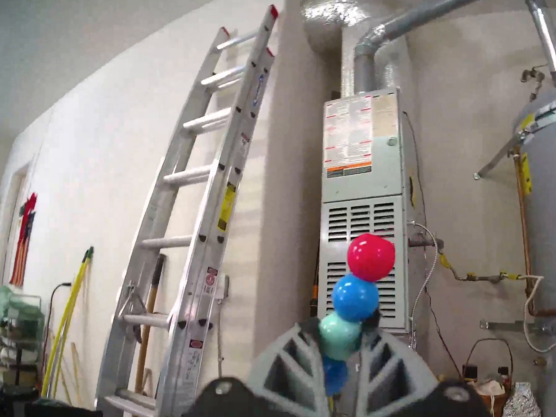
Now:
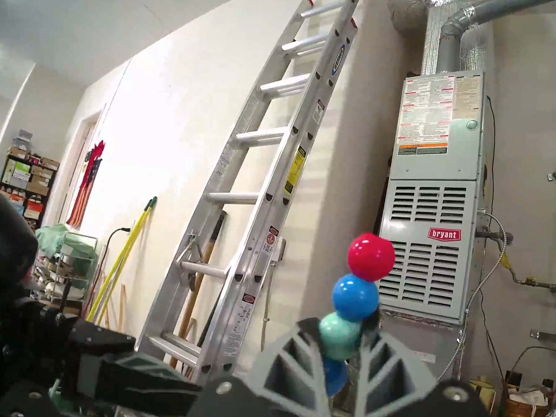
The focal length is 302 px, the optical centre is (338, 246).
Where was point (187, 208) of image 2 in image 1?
[122, 258]
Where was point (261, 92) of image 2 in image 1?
[185, 129]
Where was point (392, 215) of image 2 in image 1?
[328, 237]
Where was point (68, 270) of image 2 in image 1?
[18, 333]
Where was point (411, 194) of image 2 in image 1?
[344, 215]
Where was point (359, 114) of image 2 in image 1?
[286, 140]
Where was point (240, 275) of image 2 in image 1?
[183, 322]
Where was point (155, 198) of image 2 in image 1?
[92, 248]
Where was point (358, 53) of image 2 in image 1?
[277, 81]
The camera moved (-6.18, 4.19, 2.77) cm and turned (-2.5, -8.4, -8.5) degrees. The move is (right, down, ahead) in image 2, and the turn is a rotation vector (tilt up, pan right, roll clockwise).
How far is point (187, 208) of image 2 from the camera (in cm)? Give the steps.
Same point in image 1: (122, 258)
Lens distortion: too large to triangulate
Depth by eye ≈ 176.6 cm
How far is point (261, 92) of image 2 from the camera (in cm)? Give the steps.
Same point in image 1: (185, 129)
Lens distortion: too large to triangulate
Depth by eye ≈ 145.0 cm
